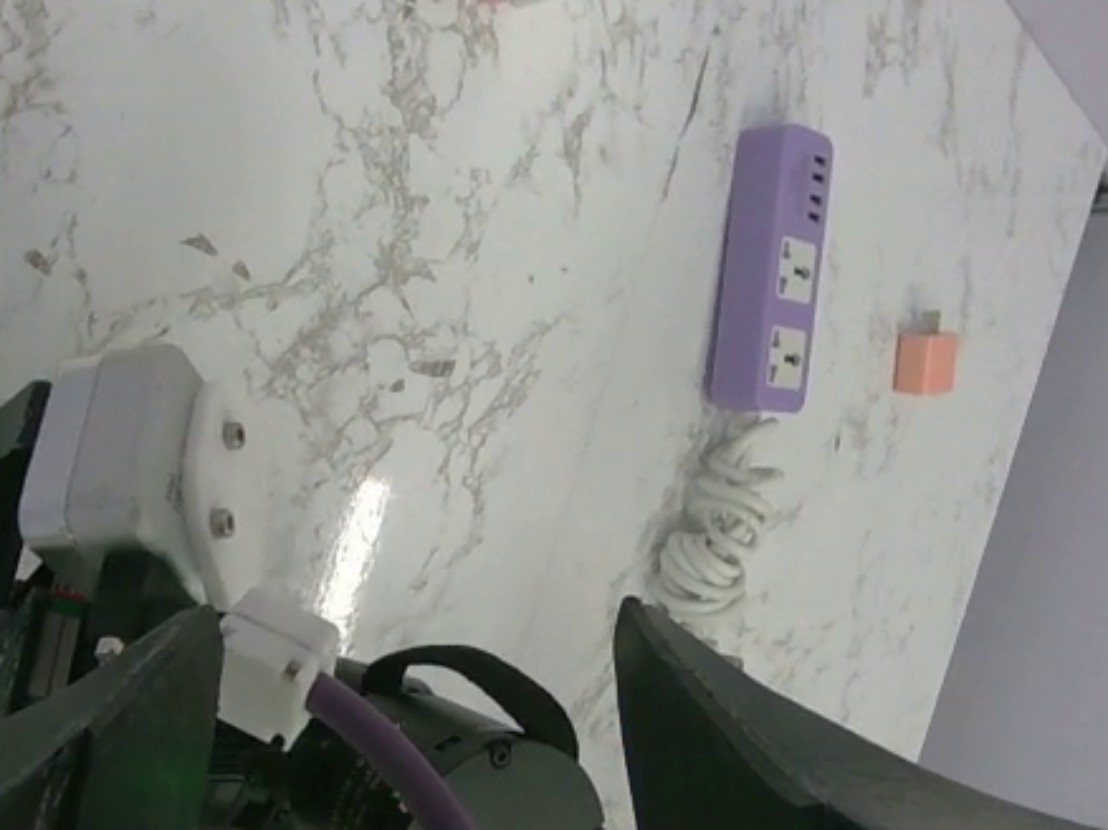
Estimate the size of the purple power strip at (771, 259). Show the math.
Actual size ≈ 15.6 cm
Endpoints: (754, 409), (788, 125)
Size in the image = √((788 − 754)² + (409 − 125)²) = 286 px
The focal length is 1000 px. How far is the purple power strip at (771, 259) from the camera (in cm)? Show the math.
Distance = focal length × actual size / size in the image = 1000 × 15.6 / 286 = 54.5 cm
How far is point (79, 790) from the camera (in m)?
0.089
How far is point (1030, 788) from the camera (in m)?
0.842
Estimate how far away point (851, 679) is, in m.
0.757
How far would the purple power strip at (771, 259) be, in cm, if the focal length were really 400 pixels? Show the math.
Distance = focal length × actual size / size in the image = 400 × 15.6 / 286 = 21.8 cm
